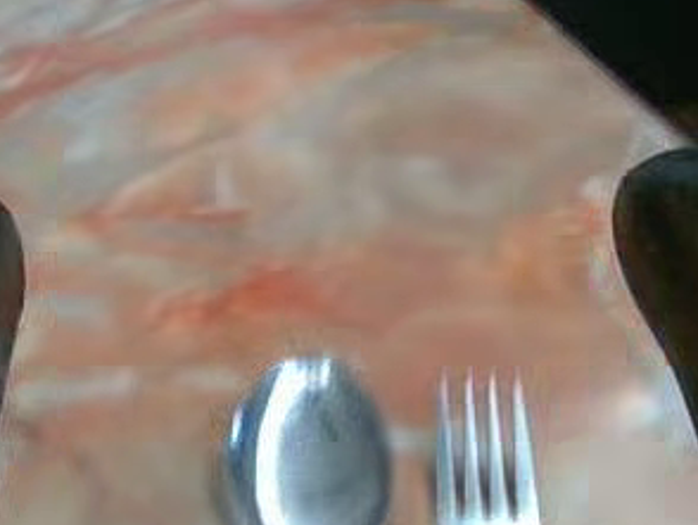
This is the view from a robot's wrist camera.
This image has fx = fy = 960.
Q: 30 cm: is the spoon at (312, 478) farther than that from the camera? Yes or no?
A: No
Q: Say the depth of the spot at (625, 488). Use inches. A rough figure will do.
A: Approximately 10 in.
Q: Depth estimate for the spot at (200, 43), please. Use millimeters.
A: That's 478 mm.
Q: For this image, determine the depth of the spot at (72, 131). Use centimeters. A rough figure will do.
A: Close to 41 cm.
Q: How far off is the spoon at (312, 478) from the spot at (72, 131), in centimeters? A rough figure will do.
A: Around 23 cm.
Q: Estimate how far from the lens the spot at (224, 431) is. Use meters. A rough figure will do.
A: The spot at (224, 431) sits about 0.26 m away.
